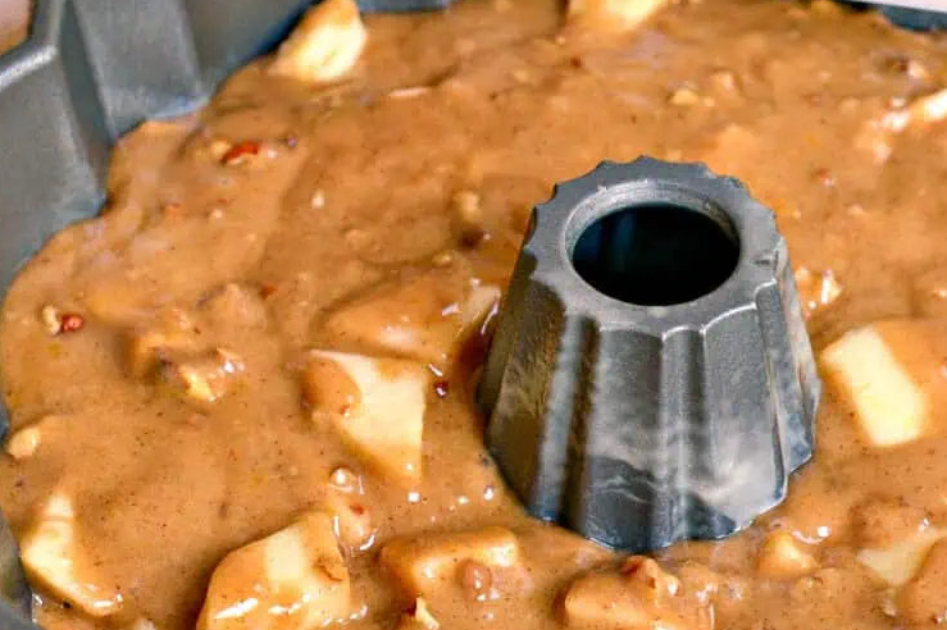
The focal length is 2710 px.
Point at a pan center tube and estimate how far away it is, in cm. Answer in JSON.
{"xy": [649, 359], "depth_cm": 48.0}
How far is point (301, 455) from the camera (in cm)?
50.3
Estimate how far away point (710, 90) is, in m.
0.573
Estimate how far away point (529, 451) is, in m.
0.498
